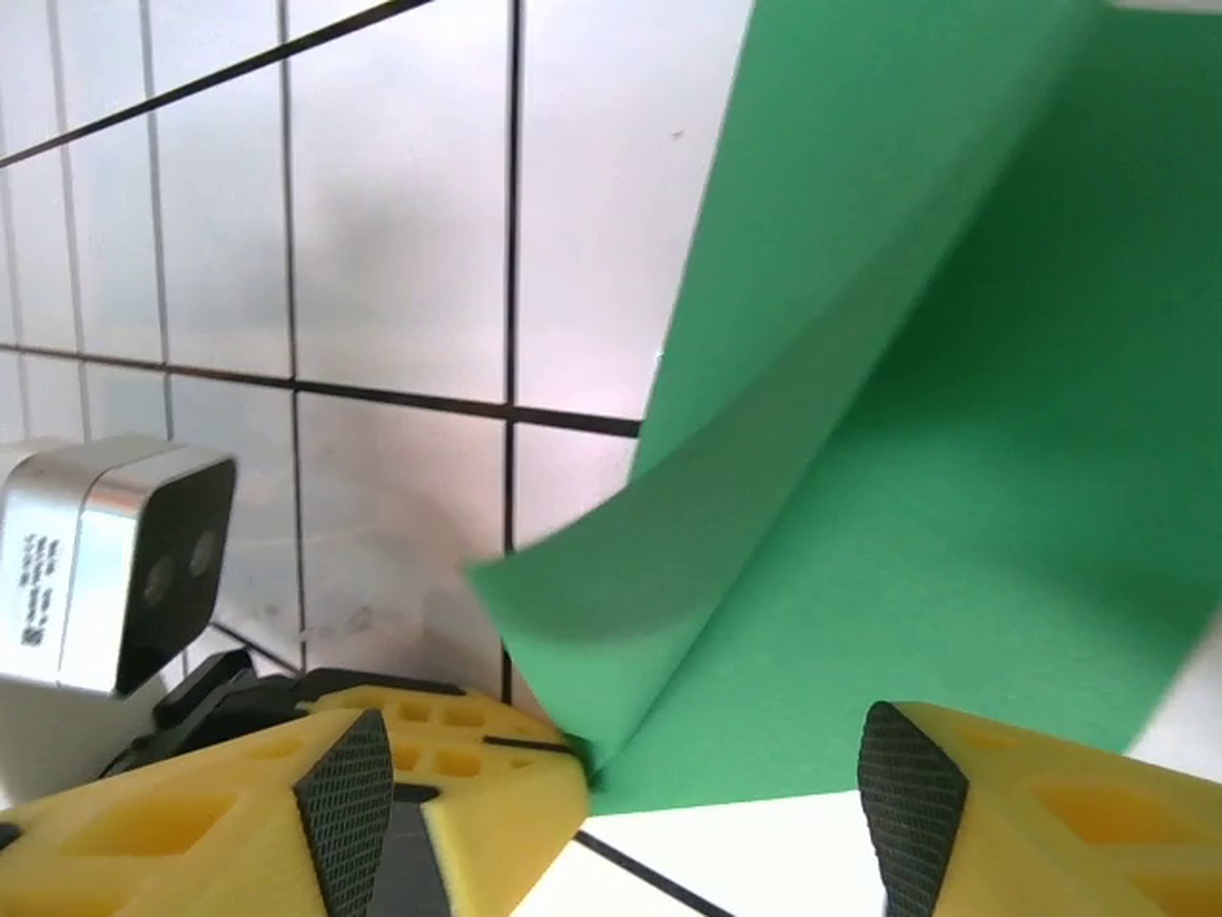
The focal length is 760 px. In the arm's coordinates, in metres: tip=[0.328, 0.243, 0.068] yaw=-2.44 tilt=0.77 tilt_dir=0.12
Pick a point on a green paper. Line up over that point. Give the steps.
Green paper: pixel (995, 543)
Going straight down, the gripper lands at: (823, 636)
Gap right in the picture ≈ 0.028 m
Gap up in the picture ≈ 0.019 m
Picture right, in the arm's axes = (cos(yaw), sin(yaw)) = (cos(-2.44), sin(-2.44)) = (-0.764, -0.645)
Picture up, in the arm's axes = (-sin(yaw), cos(yaw)) = (0.645, -0.764)
Move = gap right · picture right + gap up · picture up = 0.028 · (-0.764, -0.645) + 0.019 · (0.645, -0.764) = (-0.009, -0.033) m
New position = tip + move = (0.328, 0.243) + (-0.009, -0.033) = (0.319, 0.210) m
Length of the move = √((-0.009)² + (-0.033)²) = 0.034 m
Lined up already (within 0.02 m)? 0.034 ≥ 0.02, so no
